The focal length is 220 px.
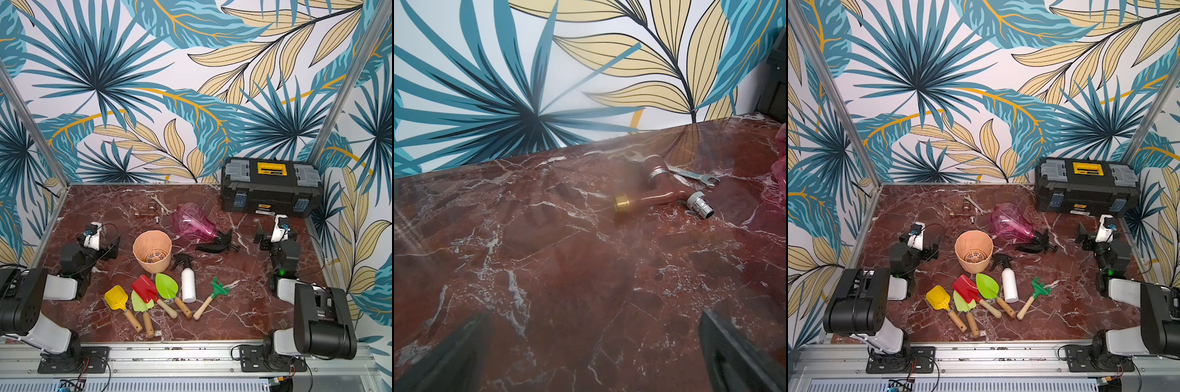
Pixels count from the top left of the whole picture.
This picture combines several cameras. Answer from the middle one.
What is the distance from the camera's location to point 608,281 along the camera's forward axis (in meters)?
0.218

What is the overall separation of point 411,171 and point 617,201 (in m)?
0.404

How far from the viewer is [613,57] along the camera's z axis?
39.7 centimetres

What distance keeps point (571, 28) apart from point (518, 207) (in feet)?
0.932

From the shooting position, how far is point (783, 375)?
0.060 m

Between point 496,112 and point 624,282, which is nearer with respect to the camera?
point 624,282

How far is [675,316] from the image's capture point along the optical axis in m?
0.189

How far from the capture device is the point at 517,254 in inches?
9.81

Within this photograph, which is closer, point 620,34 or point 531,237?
point 531,237

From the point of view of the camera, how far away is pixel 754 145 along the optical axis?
38.9 cm

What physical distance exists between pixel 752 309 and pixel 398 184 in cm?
50.5

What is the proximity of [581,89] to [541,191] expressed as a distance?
207 mm

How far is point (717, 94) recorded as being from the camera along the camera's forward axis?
1.602 feet

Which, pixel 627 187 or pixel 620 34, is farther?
pixel 620 34

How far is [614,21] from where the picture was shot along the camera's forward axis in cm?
36.7

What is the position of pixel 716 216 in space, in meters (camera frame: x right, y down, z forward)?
(0.157, 0.024, 0.271)

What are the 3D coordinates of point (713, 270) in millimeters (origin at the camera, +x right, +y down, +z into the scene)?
(123, 70, 218)
